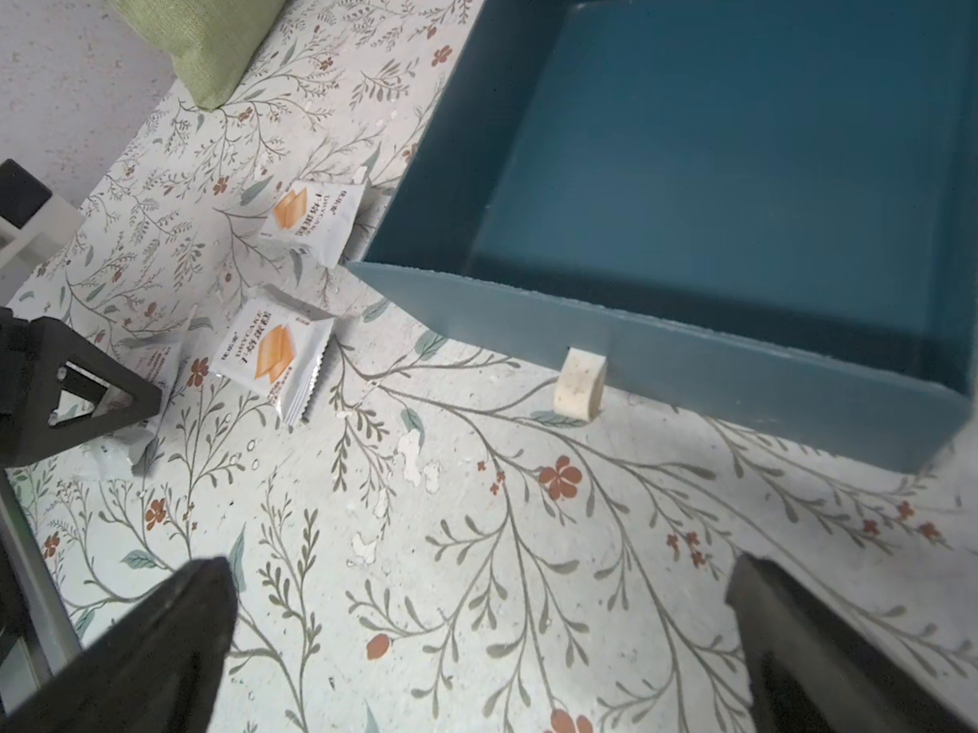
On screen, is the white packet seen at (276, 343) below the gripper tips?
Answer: no
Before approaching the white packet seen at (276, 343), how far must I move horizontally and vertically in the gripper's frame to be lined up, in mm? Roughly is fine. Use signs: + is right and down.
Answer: (-113, 66)
